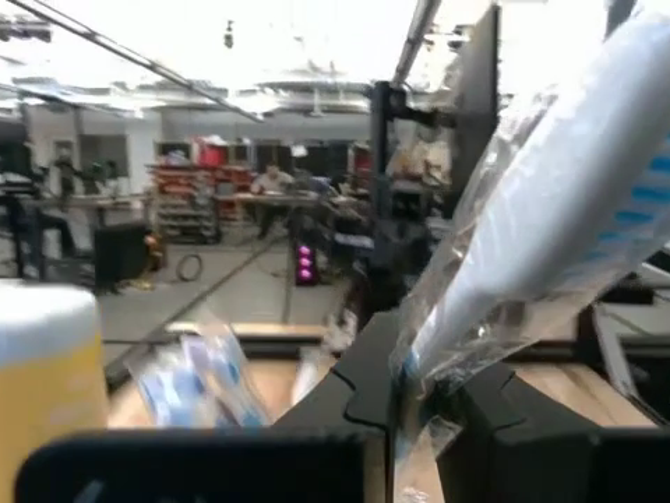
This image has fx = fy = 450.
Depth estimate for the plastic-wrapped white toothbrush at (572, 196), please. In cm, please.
Approx. 5.6 cm.
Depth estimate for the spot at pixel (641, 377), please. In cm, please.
Approx. 73.8 cm.
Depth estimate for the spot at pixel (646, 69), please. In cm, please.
Approx. 4.7 cm.
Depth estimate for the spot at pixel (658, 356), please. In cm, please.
Approx. 73.4 cm.
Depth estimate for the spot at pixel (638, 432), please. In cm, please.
Approx. 3.4 cm.
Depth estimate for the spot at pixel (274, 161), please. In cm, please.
Approx. 508.2 cm.
